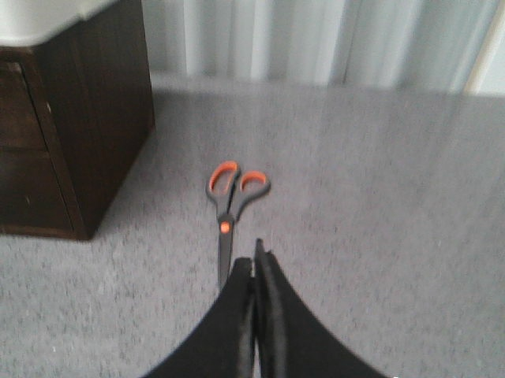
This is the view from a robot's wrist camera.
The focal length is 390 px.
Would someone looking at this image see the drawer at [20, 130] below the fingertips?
No.
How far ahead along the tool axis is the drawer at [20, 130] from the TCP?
21.0 centimetres.
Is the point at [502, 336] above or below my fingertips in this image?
Below.
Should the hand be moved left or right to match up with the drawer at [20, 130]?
Left.
